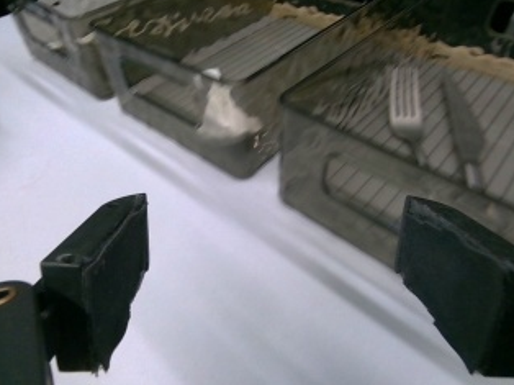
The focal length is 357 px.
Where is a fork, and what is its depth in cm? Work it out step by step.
Pixel: (405, 103)
Edge pixels: (389, 118), (421, 115)
Size in the image = √((421 − 389)² + (118 − 115)²) = 32 px
Physical size ≈ 2.6 cm
Depth = focal length × physical size ÷ size in the image = 357 × 2.6 ÷ 32 = 29.0 cm
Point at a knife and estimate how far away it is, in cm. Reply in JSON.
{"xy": [465, 132], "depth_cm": 26.9}
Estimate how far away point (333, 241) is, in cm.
21.1
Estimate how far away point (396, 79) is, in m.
0.31
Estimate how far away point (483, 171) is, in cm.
24.1
